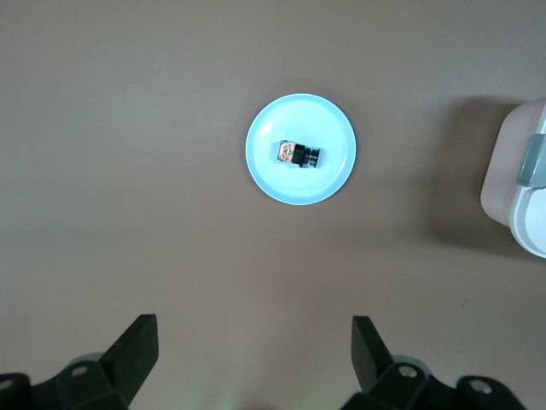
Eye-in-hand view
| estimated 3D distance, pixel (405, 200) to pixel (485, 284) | 8.6 inches. |
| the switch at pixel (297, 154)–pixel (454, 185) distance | 10.9 inches. |
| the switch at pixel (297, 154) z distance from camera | 21.5 inches. |
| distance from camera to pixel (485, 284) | 23.4 inches. |
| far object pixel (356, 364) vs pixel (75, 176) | Pixel (75, 176). |
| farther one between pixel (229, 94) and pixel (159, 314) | Pixel (159, 314). |
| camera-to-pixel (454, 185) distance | 22.3 inches. |
